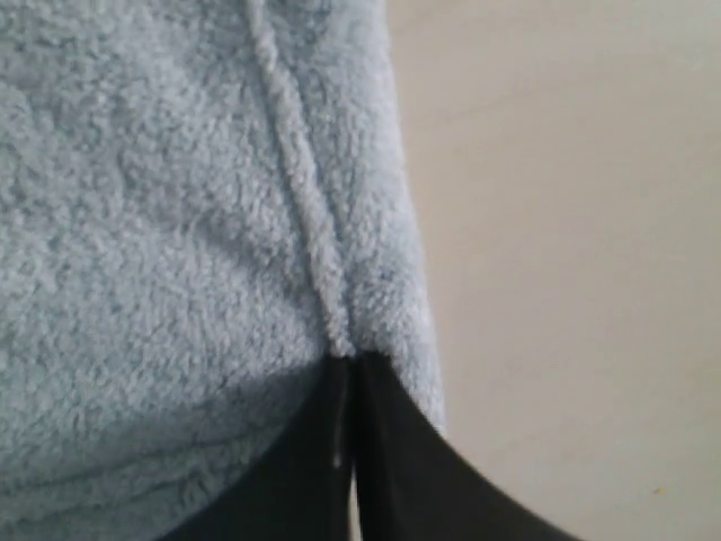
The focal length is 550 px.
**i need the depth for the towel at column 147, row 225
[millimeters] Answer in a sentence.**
The z-distance from the camera to the towel at column 147, row 225 is 103 millimeters.

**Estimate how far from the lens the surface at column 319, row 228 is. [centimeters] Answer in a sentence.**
The surface at column 319, row 228 appears at a camera distance of 10.9 centimeters.

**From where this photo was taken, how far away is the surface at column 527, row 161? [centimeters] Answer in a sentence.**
The camera is separated from the surface at column 527, row 161 by 12.1 centimeters.

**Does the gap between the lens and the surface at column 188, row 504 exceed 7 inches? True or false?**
False.

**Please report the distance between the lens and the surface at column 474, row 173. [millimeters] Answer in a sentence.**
The camera sees the surface at column 474, row 173 at a depth of 120 millimeters.

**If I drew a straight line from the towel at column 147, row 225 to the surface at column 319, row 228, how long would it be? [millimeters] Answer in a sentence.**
The surface at column 319, row 228 lies at a distance from the towel at column 147, row 225 of about 31 millimeters.

